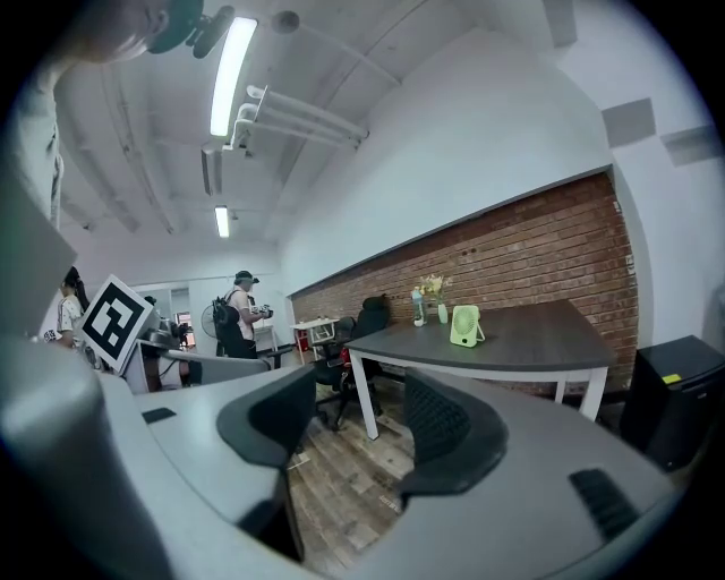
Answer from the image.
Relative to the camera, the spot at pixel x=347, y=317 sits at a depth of 2.46 m.
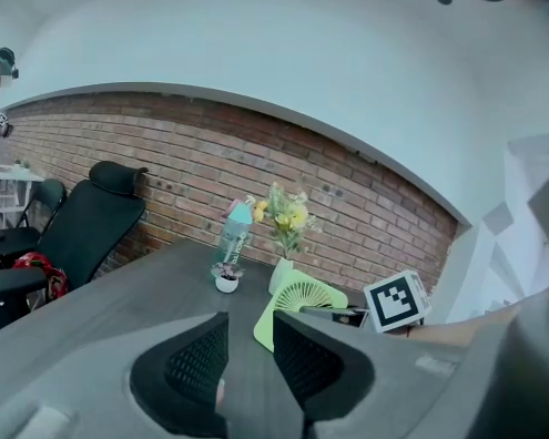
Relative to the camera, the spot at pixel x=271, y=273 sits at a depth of 0.71 m.
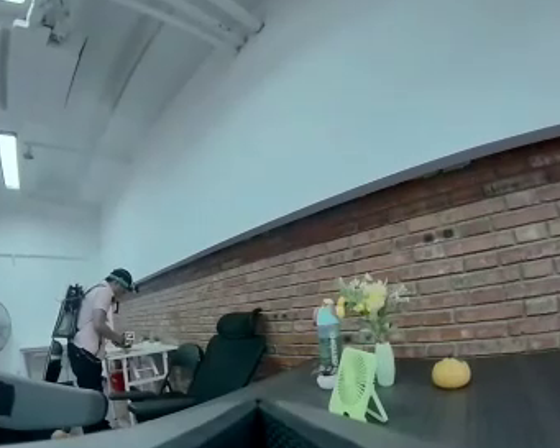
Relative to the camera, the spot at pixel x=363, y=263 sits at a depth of 1.03 m.
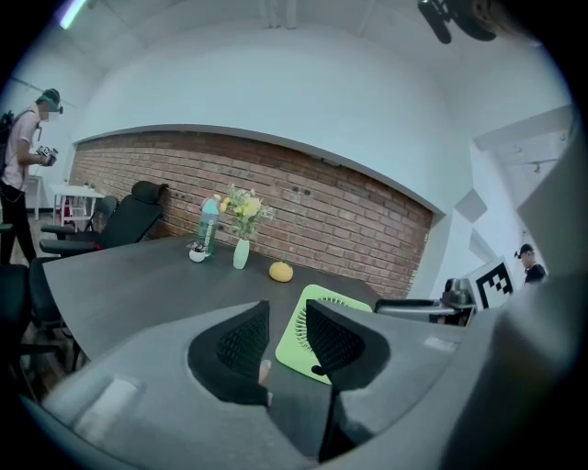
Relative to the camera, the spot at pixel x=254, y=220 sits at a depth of 0.58 m.
